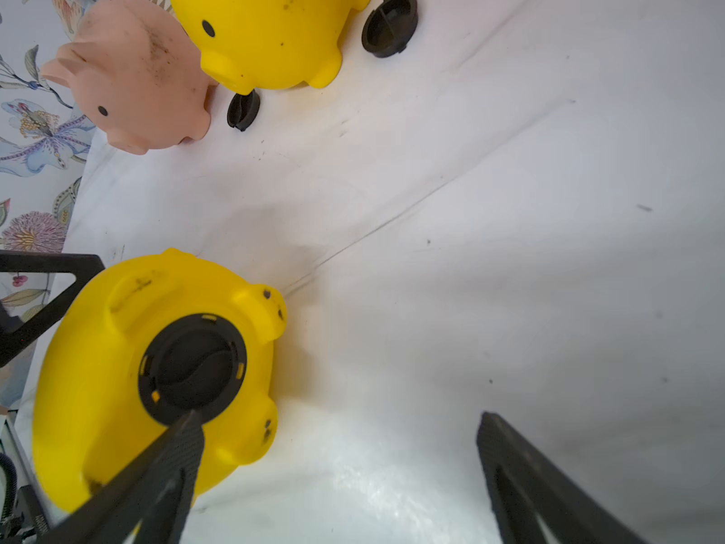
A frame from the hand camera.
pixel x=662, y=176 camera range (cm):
11
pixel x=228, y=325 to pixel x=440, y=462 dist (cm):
10
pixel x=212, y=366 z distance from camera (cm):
13
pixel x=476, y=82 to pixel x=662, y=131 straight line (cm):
7
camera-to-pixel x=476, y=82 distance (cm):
15
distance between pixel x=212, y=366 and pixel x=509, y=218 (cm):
14
